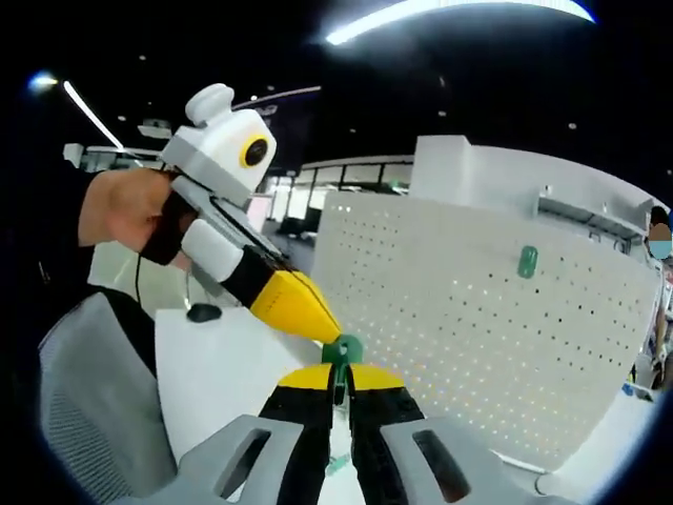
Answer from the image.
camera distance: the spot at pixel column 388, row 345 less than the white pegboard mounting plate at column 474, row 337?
no
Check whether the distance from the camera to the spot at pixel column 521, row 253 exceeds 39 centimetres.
no
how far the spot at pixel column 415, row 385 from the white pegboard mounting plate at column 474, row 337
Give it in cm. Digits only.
14
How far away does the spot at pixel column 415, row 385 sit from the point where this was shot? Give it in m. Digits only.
0.33
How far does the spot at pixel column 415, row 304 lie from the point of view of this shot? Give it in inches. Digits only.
14
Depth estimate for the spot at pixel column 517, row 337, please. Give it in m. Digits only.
0.22
